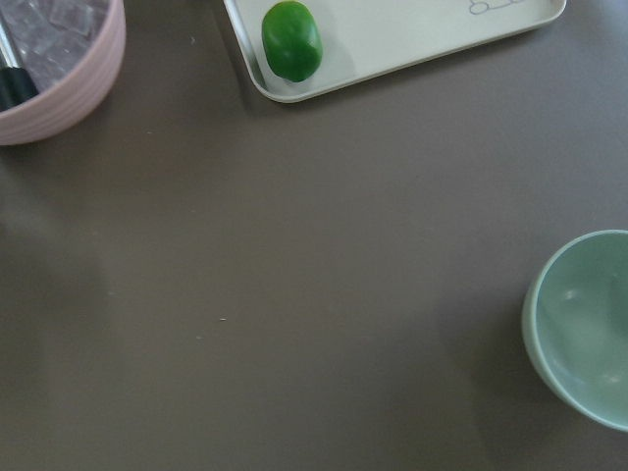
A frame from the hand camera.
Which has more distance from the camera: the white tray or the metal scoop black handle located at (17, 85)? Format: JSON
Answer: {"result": "white tray"}
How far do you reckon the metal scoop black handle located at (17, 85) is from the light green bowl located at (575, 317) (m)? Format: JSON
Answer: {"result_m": 0.444}
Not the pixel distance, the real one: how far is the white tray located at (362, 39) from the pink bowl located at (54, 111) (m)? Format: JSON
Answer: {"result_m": 0.262}
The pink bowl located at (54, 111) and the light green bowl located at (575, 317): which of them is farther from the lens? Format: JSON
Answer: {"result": "light green bowl"}
